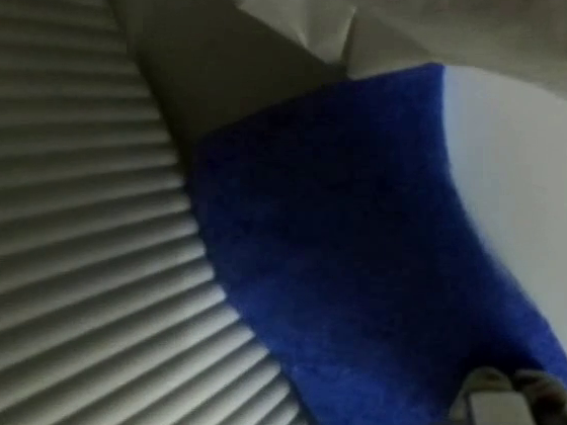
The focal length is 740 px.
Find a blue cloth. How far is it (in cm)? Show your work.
Pixel: (376, 299)
Endpoints: (247, 322), (471, 226)
Apparent span = √((471 - 247)² + (322 - 226)²) = 244 px
Real span ≈ 6.1 cm
Distance = focal length × real span / apparent span = 740 × 6.1 / 244 = 18.5 cm
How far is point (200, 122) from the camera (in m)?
0.195
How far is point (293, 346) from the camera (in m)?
0.185
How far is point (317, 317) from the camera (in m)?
0.178
